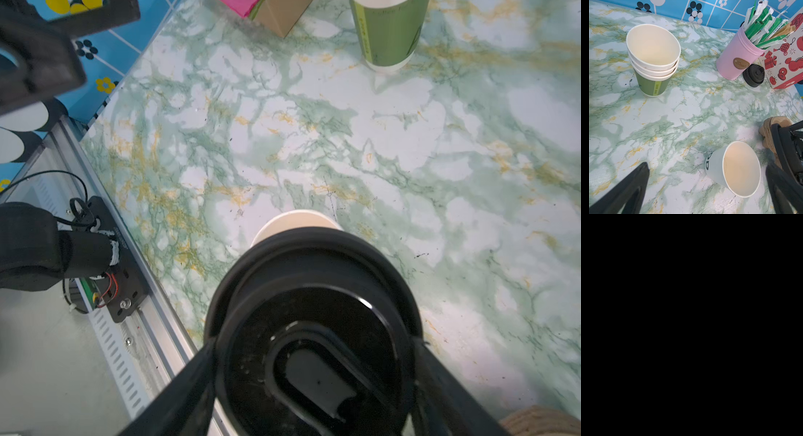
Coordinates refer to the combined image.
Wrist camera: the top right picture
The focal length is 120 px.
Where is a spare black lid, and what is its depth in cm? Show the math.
Pixel: (754, 74)
Edge pixels: (746, 82), (763, 67)
Size in pixels = √((763 - 746)² + (82 - 67)²) = 23 px
Actual size ≈ 9.6 cm
Depth = focal length × actual size / size in pixels = 120 × 9.6 / 23 = 50.1 cm
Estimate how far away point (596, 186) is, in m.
0.21
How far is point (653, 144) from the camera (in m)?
0.28
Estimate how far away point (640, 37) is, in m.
0.23
